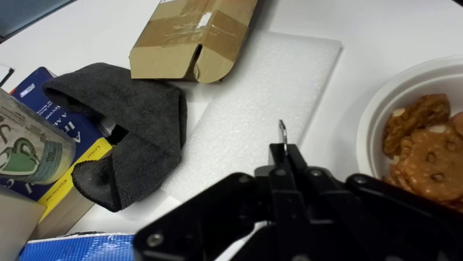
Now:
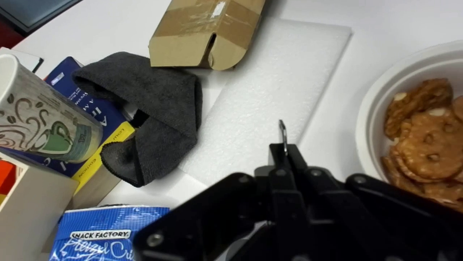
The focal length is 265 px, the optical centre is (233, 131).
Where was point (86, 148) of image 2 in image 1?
[56, 168]
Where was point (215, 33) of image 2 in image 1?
[200, 44]
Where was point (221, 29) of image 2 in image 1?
[207, 40]
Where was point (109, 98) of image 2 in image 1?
[84, 111]
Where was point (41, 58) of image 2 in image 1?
[11, 69]
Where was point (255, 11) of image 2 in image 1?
[243, 23]
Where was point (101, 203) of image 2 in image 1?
[70, 231]
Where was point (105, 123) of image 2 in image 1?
[78, 139]
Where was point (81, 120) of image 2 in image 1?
[50, 136]
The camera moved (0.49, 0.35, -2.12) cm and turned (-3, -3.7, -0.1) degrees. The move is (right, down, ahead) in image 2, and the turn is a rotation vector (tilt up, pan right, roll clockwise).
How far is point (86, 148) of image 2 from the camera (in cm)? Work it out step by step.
Match in image 1: (56, 168)
Lens distortion: small
Corrected for the turn = (56, 168) rotated by (3, 3.7, 0.1) degrees = (81, 152)
Shift in x = 81 - 86 = -5 px, too small to triangulate
Depth by eye ≈ 30.9 cm
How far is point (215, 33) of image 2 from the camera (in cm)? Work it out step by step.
Match in image 1: (200, 44)
Lens distortion: small
Corrected for the turn = (200, 44) rotated by (3, 3.7, 0.1) degrees = (217, 29)
Shift in y = 29 - 33 = -4 px, too small to triangulate
Depth by eye ≈ 30.7 cm
